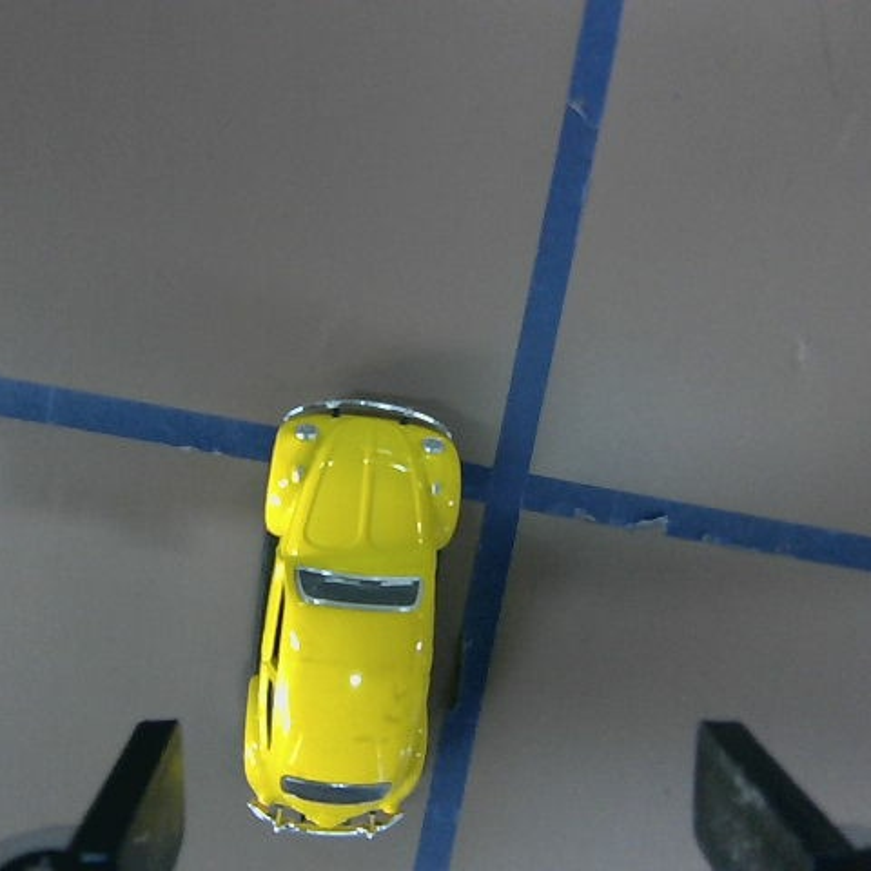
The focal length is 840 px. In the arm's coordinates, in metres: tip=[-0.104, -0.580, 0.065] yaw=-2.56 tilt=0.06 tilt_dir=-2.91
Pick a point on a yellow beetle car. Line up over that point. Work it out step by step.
Yellow beetle car: pixel (365, 472)
Going straight down, the gripper lands at: (414, 674)
Gap right in the picture: about -0.010 m
Gap up in the picture: about 0.045 m
Picture right, in the arm's axes = (cos(yaw), sin(yaw)) = (cos(-2.56), sin(-2.56)) = (-0.836, -0.549)
Picture up, in the arm's axes = (-sin(yaw), cos(yaw)) = (0.549, -0.836)
Move = gap right * picture right + gap up * picture up = -0.010 * (-0.836, -0.549) + 0.045 * (0.549, -0.836) = (0.033, -0.032) m
Target = tip + move = (-0.104, -0.580) + (0.033, -0.032) = (-0.071, -0.612) m
Length of the move = sqrt(0.033^2 + (-0.032)^2) = 0.046 m
Already lined up (within 0.02 m)? 0.046 >= 0.02, so no
